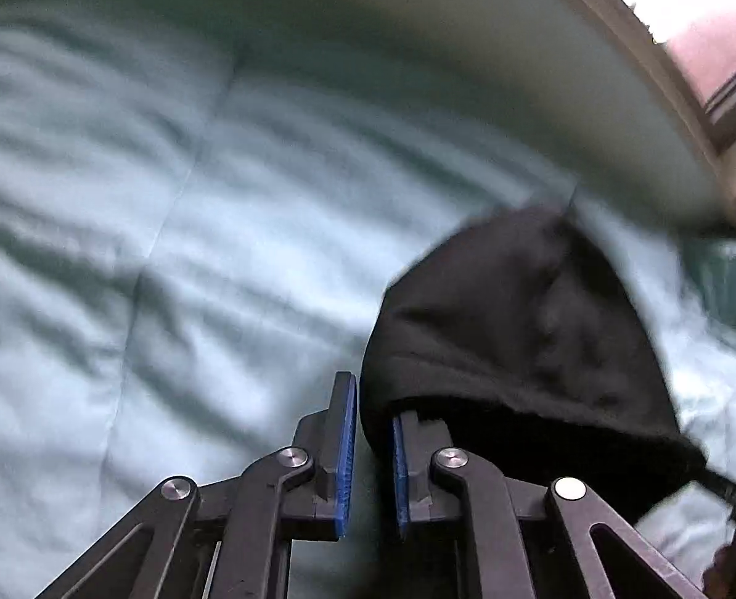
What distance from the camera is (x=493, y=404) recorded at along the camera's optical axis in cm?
10.9

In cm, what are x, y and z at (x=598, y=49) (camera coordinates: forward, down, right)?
(31.1, -28.8, 26.9)

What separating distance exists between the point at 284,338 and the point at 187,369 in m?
0.057

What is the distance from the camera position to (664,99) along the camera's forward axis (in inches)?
13.58

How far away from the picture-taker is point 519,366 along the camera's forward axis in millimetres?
167

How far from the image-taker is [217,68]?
0.241 meters

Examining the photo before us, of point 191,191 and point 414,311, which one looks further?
point 191,191

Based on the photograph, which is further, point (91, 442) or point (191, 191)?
point (191, 191)

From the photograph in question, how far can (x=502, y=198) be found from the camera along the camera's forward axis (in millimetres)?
346

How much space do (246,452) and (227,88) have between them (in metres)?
0.250

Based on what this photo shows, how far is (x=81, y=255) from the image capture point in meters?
0.154

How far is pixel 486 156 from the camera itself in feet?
1.126

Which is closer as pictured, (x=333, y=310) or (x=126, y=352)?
(x=126, y=352)

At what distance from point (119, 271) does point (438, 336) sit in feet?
0.517

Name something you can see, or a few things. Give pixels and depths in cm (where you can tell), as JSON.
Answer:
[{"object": "pale green bedspread", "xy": [73, 232], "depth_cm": 15.4}, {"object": "black garment", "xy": [523, 330]}]

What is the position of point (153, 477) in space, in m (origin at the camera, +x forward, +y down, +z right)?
(0.143, 0.084, -0.100)

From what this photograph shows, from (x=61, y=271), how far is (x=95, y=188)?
5.3 centimetres

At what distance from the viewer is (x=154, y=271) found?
175 millimetres
